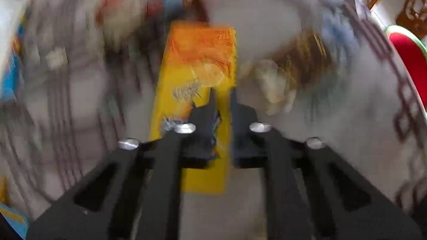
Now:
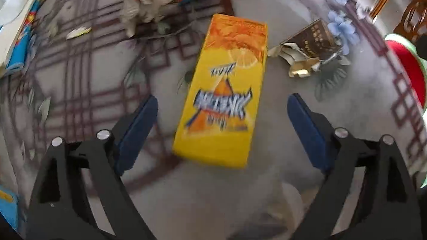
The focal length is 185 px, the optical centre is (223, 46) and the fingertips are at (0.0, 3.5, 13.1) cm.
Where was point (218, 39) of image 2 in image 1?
[179, 55]
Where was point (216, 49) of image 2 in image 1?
[177, 67]
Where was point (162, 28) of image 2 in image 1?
[132, 46]
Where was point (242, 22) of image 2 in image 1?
[204, 31]
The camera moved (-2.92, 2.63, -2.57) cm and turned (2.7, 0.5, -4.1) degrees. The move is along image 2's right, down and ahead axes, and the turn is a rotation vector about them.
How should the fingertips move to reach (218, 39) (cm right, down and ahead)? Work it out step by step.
Match in image 1: (179, 55)
Lens distortion: small
Corrected for the turn = (179, 55) rotated by (-2.7, -0.5, 4.1) degrees = (176, 61)
Shift in x = 176 - 218 = -42 px
Pixels from centre = 176 - 223 = -47 px
Depth = (focal length × move right - pixels from centre × move ahead) / shift = (185 × (-2.92) - (-47) × (-2.57)) / (-42) = (-540.2 - 120.79) / (-42) = -660.99 / (-42) = 15.7 cm
Right of the camera = (x - centre x) × depth / focal length = (218 - 223) × 15.7 / 185 = -0.4 cm
Down from the camera = (y - centre y) × depth / focal length = (39 - 46) × 15.7 / 185 = -0.6 cm
From the fingertips = (right, down, depth) - fingertips = (-0.4, -0.6, 15.7) - (0.0, 3.5, 13.1) = (-0.4, -4.1, 2.6) cm
Would closing now pinch that exact spot? no
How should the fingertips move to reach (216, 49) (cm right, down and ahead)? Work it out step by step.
Match in image 1: (177, 67)
Lens distortion: small
Corrected for the turn = (177, 67) rotated by (-2.7, -0.5, 4.1) degrees = (173, 72)
Shift in x = 173 - 216 = -43 px
Pixels from centre = 173 - 223 = -50 px
Depth = (focal length × move right - pixels from centre × move ahead) / shift = (185 × (-2.92) - (-50) × (-2.57)) / (-43) = (-540.2 - 128.5) / (-43) = -668.7 / (-43) = 15.6 cm
Right of the camera = (x - centre x) × depth / focal length = (216 - 223) × 15.6 / 185 = -0.6 cm
Down from the camera = (y - centre y) × depth / focal length = (49 - 46) × 15.6 / 185 = 0.3 cm
From the fingertips = (right, down, depth) - fingertips = (-0.6, 0.3, 15.6) - (0.0, 3.5, 13.1) = (-0.6, -3.2, 2.5) cm
Would closing now pinch that exact spot? no
